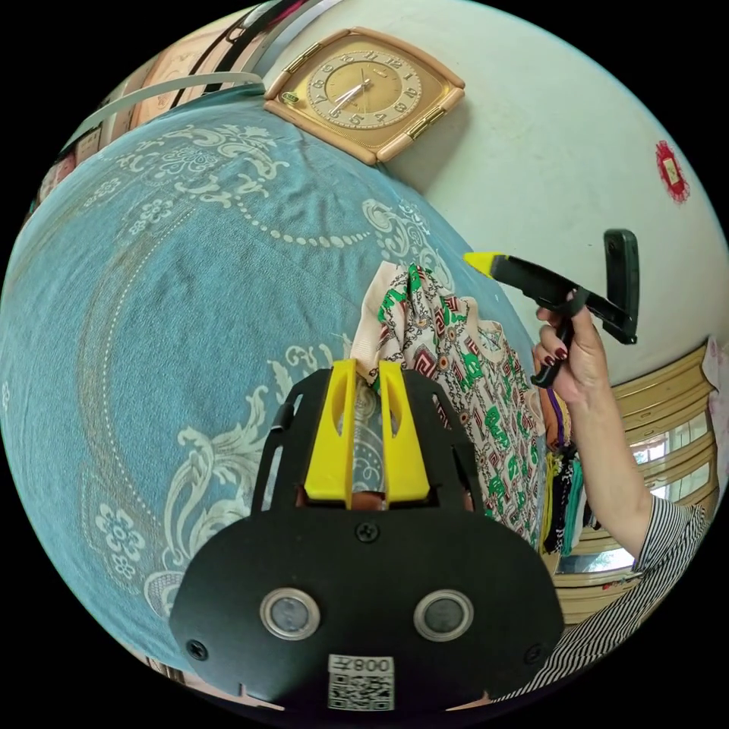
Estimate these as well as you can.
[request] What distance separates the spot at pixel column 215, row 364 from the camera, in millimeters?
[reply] Roughly 151 millimeters
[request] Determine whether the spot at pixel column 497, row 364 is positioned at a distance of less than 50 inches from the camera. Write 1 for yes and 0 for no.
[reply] 1
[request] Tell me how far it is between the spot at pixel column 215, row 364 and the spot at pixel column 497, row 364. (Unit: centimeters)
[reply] Roughly 58.7 centimeters
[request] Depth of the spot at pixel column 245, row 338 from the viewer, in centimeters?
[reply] Roughly 17.3 centimeters
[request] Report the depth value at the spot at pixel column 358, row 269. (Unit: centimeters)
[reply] Roughly 28.4 centimeters
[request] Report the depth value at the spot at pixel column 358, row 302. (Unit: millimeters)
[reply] Roughly 266 millimeters
